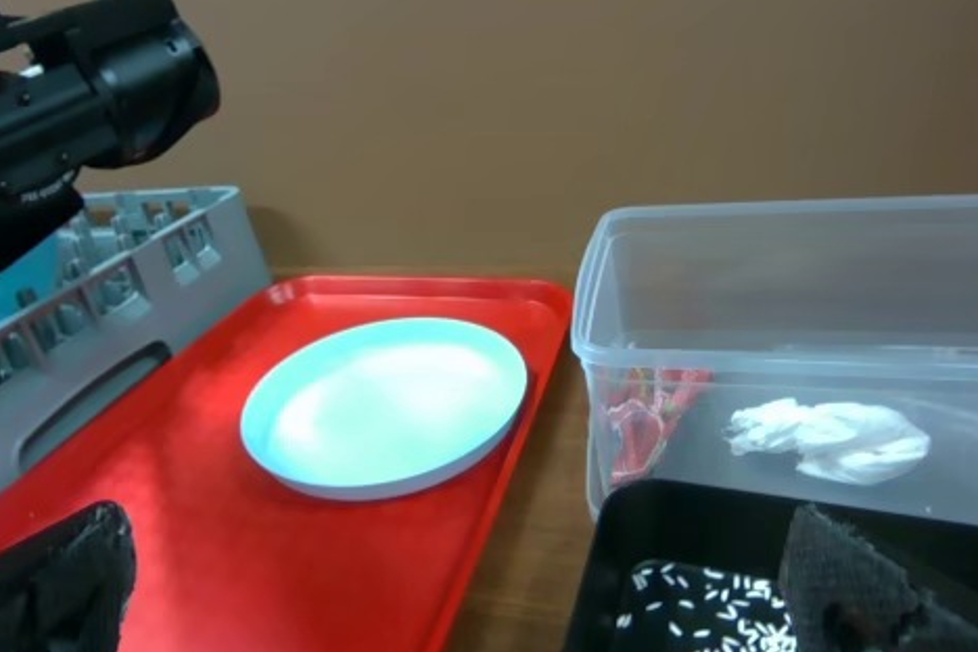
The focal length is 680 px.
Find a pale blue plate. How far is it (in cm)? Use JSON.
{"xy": [385, 406], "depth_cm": 45.5}
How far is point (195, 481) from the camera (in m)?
0.411
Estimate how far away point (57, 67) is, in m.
0.285
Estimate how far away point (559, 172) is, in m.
0.581
